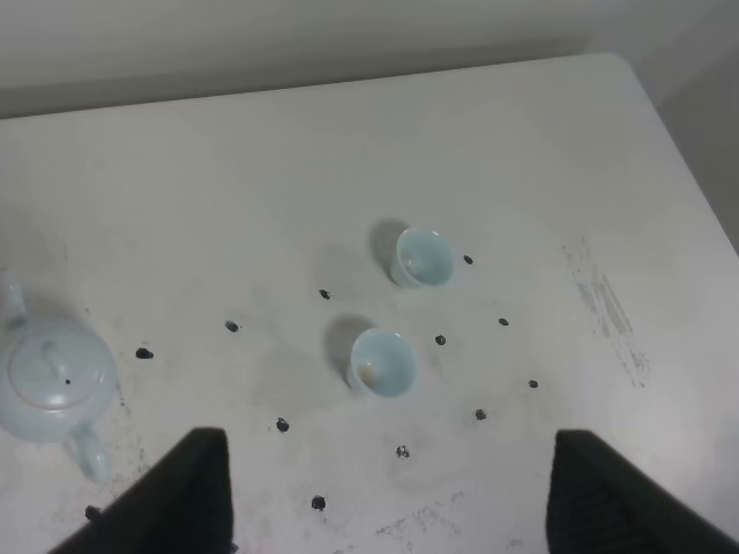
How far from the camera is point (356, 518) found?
51.7 centimetres

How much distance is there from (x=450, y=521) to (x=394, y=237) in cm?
24.6

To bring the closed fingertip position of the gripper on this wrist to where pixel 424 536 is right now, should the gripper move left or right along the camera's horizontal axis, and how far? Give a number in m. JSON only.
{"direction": "right", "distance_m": 0.033}

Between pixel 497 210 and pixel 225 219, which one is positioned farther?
pixel 497 210

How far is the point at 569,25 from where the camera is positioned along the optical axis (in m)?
0.897

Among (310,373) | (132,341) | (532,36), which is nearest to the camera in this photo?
(132,341)

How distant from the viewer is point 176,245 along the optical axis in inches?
20.88

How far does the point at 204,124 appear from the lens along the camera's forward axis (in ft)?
1.911

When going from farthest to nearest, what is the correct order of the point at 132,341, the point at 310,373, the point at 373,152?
the point at 373,152 → the point at 310,373 → the point at 132,341

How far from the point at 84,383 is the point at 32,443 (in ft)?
0.219

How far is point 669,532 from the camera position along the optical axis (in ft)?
0.286

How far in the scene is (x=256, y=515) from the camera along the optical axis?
1.593ft

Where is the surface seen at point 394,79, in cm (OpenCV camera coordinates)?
(1.8, -20.5, 70.9)

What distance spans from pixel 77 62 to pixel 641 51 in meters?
0.838

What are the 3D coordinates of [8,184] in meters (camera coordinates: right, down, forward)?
(-0.254, -0.068, 0.488)

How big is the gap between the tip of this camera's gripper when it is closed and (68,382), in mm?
334

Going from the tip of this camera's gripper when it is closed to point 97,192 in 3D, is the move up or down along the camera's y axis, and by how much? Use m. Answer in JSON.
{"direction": "up", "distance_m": 0.096}

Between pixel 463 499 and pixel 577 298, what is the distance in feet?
0.852

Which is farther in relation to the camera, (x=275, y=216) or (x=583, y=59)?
(x=583, y=59)

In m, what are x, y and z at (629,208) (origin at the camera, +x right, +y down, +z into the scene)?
(0.293, -0.086, 0.816)

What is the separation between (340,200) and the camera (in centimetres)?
62.0

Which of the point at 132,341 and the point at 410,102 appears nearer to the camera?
the point at 132,341

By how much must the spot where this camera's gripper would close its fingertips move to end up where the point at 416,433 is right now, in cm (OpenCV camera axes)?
(2.9, 9.2, 44.2)

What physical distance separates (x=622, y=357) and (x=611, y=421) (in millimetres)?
76

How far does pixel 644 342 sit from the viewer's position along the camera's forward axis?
2.433 feet

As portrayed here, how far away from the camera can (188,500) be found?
97 mm

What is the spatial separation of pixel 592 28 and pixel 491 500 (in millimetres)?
654
